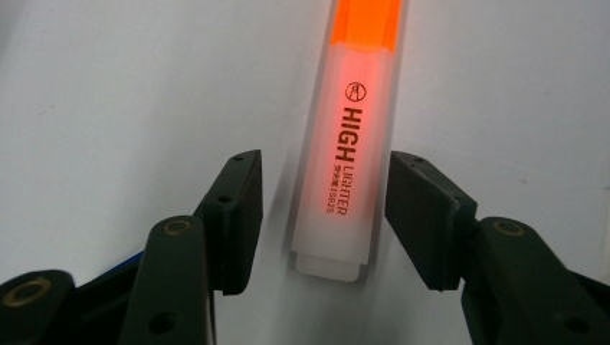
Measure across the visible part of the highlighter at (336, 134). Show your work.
Physical size ≈ 2.2 cm
Edges: (312, 131), (383, 142)
Apparent size = √((383 - 312)² + (142 - 131)²) = 72 px
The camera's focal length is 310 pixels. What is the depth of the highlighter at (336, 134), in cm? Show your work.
Depth = focal length × physical size / apparent size = 310 × 2.2 / 72 = 9.5 cm
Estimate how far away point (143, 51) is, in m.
0.131
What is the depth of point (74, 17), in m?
0.134
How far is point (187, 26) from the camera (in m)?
0.132
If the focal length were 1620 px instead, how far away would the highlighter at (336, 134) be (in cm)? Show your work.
Depth = focal length × physical size / apparent size = 1620 × 2.2 / 72 = 49.5 cm
